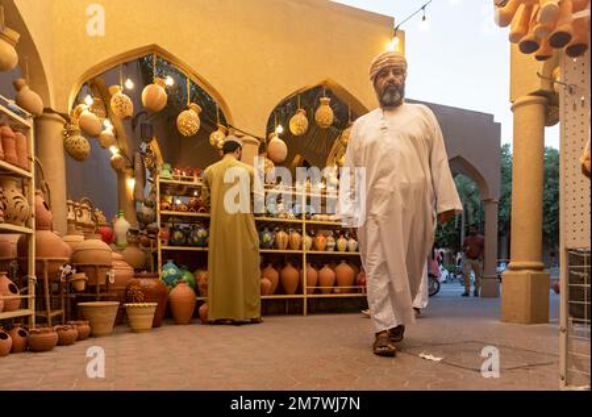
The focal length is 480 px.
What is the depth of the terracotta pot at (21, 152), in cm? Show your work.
Edges: (21, 131), (24, 169)
Real size: about 32.6 cm
Size in pixels = sqrt((24 - 21)^2 + (169 - 131)^2) = 38 px
Distance from the camera = focal length * real size / size in pixels = 480 * 32.6 / 38 = 411.8 cm
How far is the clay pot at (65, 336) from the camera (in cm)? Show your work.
Edges: (57, 334), (77, 334)
Real size: about 16.3 cm
Size in pixels = 77 - 57 = 20 px
Distance from the camera = focal length * real size / size in pixels = 480 * 16.3 / 20 = 391.2 cm
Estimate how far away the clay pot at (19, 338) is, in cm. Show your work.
Edges: (18, 324), (18, 352)
Real size: about 20.8 cm
Size in pixels = 352 - 324 = 28 px
Distance from the camera = focal length * real size / size in pixels = 480 * 20.8 / 28 = 356.6 cm
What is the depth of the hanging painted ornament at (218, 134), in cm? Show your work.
Edges: (223, 125), (212, 146)
Real size: about 37.3 cm
Size in pixels = sqrt((223 - 212)^2 + (146 - 125)^2) = 24 px
Distance from the camera = focal length * real size / size in pixels = 480 * 37.3 / 24 = 746.0 cm
